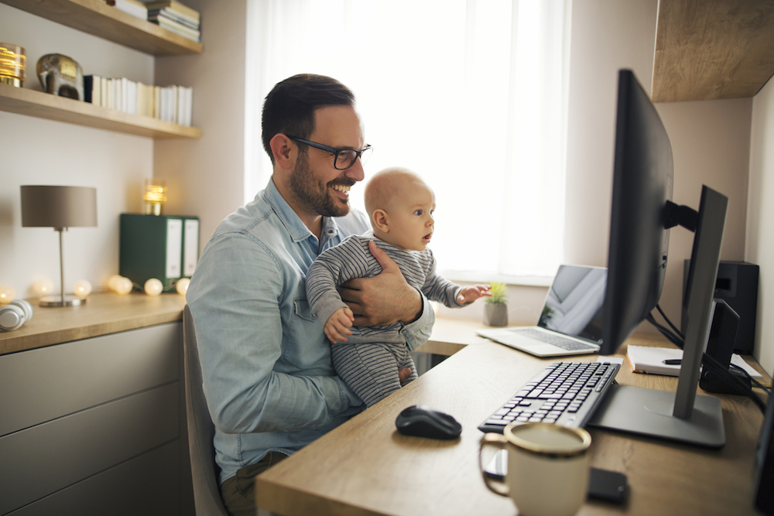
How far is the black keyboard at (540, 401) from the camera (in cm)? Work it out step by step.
Opposite edges: (478, 428), (620, 364)
Physical size: about 29.1 cm
Size in the image = sqrt((620 - 478)^2 + (428 - 364)^2) = 156 px
Focal length: about 480 px
Distance from the camera = focal length * physical size / size in the image = 480 * 29.1 / 156 = 89.5 cm
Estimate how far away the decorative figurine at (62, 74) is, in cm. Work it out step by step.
Opposite edges: (36, 73), (82, 73)
Physical size: about 22.4 cm
Size in the image = 82 - 36 = 46 px
Distance from the camera = focal length * physical size / size in the image = 480 * 22.4 / 46 = 233.7 cm
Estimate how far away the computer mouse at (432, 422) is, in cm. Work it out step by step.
Opposite edges: (395, 420), (462, 428)
Physical size: about 10.8 cm
Size in the image = sqrt((462 - 395)^2 + (428 - 420)^2) = 67 px
Distance from the camera = focal length * physical size / size in the image = 480 * 10.8 / 67 = 77.4 cm
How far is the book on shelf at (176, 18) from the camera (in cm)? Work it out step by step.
Opposite edges: (147, 13), (198, 23)
Physical size: about 30.1 cm
Size in the image = sqrt((198 - 147)^2 + (23 - 13)^2) = 52 px
Distance from the camera = focal length * physical size / size in the image = 480 * 30.1 / 52 = 277.8 cm
